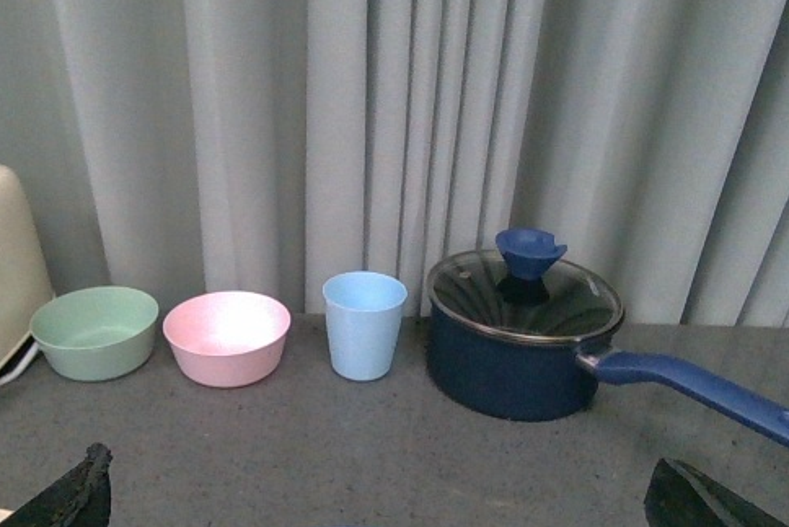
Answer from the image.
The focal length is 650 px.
Say someone nudges the pot at (x=527, y=322) straight toward the middle of the picture. Would it slide right or left? Answer: Left
Poking the pot at (x=527, y=322) so it moves away from the image's vertical centre line: right or left side? Answer: Left
